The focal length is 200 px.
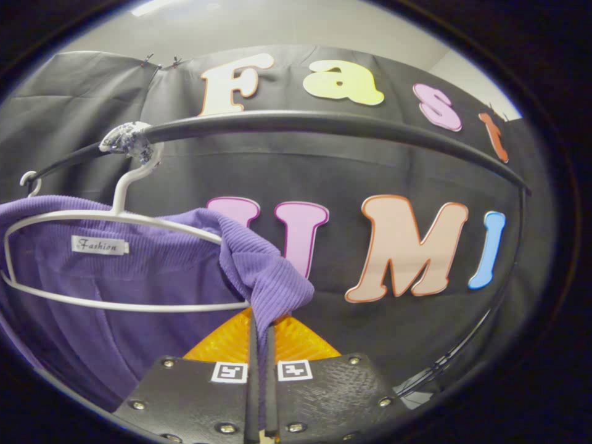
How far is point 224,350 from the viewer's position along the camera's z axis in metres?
0.073

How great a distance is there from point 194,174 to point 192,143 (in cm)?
11.7

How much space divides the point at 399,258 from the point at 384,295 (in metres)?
0.120

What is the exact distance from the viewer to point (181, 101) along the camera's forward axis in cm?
48.3

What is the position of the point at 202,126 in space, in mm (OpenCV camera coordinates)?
(-58, -74, 106)

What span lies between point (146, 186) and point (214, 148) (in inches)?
10.91

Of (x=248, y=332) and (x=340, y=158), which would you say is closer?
(x=248, y=332)

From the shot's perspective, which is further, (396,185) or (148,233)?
(396,185)

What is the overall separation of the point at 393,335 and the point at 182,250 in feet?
2.063

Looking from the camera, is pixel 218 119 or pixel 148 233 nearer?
pixel 218 119

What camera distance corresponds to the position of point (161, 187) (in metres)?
0.495

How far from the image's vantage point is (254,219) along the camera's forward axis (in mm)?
478

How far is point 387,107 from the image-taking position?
1.440 ft

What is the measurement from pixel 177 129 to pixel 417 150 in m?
0.552

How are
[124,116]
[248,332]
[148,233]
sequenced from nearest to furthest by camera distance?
[248,332]
[148,233]
[124,116]

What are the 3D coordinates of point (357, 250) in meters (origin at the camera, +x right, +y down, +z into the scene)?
(0.149, 0.075, 0.448)

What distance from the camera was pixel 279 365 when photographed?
0.205ft

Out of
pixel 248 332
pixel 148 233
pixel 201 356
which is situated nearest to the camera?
pixel 201 356

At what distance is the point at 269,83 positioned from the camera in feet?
1.523

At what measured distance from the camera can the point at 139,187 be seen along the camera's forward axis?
0.491m

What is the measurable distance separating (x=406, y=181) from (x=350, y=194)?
0.158m

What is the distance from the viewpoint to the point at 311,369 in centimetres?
5.9

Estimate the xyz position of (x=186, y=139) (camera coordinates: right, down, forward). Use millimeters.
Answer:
(-323, -296, 490)
